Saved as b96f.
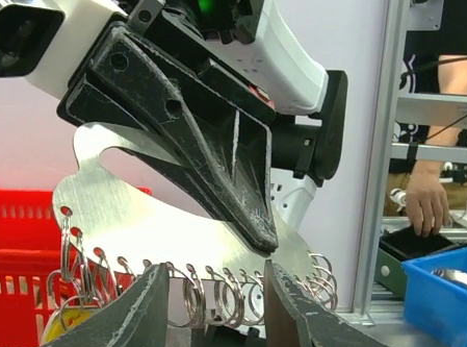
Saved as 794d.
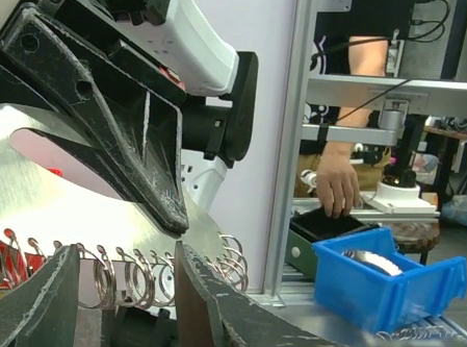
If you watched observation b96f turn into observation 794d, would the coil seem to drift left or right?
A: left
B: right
A
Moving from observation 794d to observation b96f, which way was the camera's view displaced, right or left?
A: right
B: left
B
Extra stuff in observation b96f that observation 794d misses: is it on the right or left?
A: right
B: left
B
